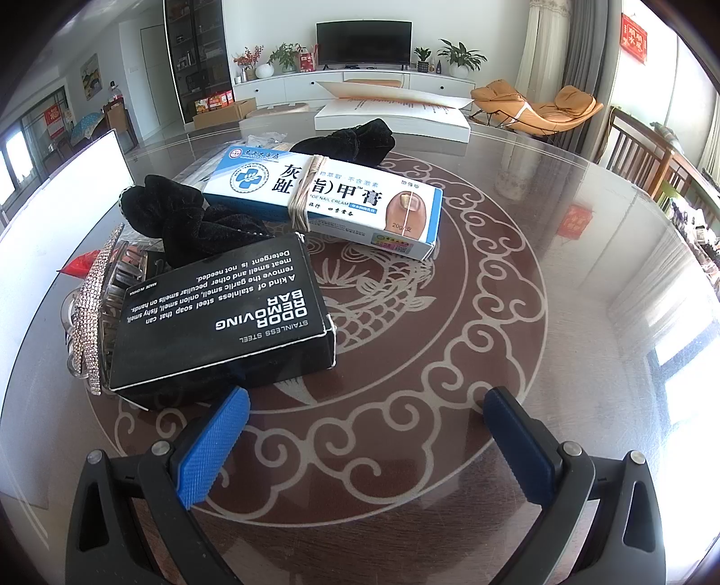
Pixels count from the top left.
> So how far away from us is the blue-and-white cream box near (333, 203) in this picture?
14.2 centimetres
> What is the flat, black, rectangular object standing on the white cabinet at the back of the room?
It is a television.
> What distance separates the black soap box near (221, 315) from the camera?
9.9 centimetres
> How far is the surface at (164, 426) from me, looking through this camera?
10.2 centimetres
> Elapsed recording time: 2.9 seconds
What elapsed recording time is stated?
2.9 seconds
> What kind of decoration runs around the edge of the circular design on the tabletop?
A pale, swirling, cloud-like scroll pattern runs around the edge of the circular design.
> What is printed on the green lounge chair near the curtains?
The lounge chair is orange-tan, not green, and no print is visible on it.
